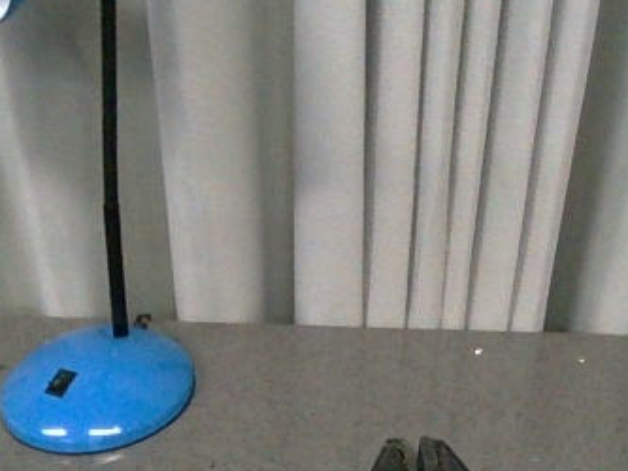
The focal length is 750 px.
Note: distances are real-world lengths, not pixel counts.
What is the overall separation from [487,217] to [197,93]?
0.780ft

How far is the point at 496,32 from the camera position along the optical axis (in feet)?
1.682

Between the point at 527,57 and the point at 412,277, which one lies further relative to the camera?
the point at 412,277

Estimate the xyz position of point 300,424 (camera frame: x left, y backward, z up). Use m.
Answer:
(0.009, -0.523, -0.134)

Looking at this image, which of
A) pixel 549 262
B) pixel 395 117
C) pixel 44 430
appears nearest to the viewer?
pixel 44 430

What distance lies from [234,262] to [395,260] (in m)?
0.131

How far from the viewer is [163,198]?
61.4 cm

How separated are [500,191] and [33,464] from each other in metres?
0.385

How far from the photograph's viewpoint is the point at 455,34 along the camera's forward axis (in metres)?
0.511

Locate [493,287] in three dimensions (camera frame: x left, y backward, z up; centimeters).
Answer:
(-14.8, -61.5, -4.3)

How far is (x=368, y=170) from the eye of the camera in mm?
573

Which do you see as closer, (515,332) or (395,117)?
(395,117)

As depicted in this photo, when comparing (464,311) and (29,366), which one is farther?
(464,311)

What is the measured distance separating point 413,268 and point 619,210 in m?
0.169

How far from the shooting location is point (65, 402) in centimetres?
50.7

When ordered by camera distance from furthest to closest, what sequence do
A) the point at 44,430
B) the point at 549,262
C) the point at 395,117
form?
the point at 549,262
the point at 395,117
the point at 44,430

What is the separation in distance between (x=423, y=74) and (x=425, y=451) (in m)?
0.463

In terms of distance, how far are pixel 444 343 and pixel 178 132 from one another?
270 millimetres

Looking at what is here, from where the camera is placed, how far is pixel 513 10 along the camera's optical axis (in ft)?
1.661

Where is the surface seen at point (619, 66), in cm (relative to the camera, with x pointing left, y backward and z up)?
(-22.3, -55.1, 12.3)

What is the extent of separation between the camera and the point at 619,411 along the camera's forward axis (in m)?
0.534

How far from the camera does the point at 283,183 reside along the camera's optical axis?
61.1cm

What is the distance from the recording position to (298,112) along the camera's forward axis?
55.8 cm
